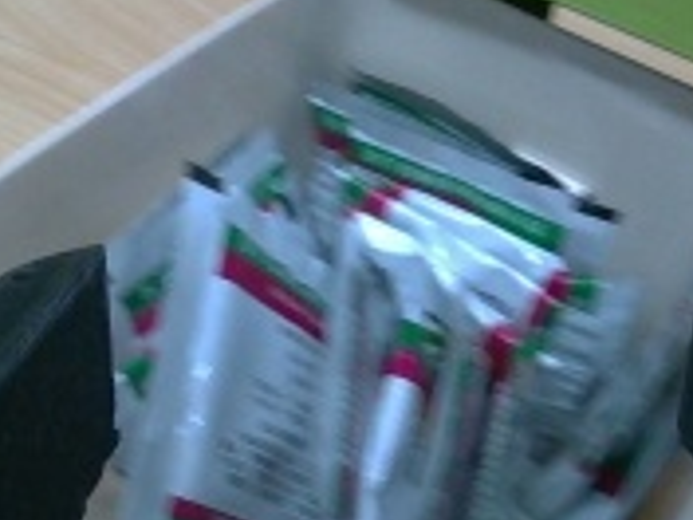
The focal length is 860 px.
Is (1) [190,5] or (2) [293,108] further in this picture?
(1) [190,5]

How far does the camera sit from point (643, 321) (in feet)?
0.678

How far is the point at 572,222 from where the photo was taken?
202 mm

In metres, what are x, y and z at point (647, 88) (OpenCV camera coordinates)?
(0.065, -0.037, 0.187)

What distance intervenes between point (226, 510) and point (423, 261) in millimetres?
74

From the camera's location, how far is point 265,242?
0.625 feet

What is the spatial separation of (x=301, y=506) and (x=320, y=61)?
113 millimetres

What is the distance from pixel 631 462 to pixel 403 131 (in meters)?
0.093

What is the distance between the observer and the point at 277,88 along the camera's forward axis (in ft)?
0.705

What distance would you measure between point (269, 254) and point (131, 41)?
8.86 inches

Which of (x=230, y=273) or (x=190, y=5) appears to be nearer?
(x=230, y=273)

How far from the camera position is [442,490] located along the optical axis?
17.5 cm

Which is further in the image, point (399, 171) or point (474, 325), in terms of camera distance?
point (399, 171)

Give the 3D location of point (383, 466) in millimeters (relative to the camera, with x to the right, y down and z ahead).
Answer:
(7, 40, 168)

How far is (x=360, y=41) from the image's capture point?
0.224 metres

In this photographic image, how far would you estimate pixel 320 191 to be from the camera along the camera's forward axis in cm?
21.6

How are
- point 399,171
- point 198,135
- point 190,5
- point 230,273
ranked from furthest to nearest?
point 190,5 → point 399,171 → point 198,135 → point 230,273

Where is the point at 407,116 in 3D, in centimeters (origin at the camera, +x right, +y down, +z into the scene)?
(1.5, -3.6, 21.5)

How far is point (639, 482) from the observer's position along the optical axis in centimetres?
17.0

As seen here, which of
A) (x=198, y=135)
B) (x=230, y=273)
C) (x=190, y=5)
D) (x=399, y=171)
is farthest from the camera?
(x=190, y=5)

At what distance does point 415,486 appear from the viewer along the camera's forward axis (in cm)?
17.0

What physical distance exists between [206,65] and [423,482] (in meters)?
0.101

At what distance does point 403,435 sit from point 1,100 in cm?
25.3
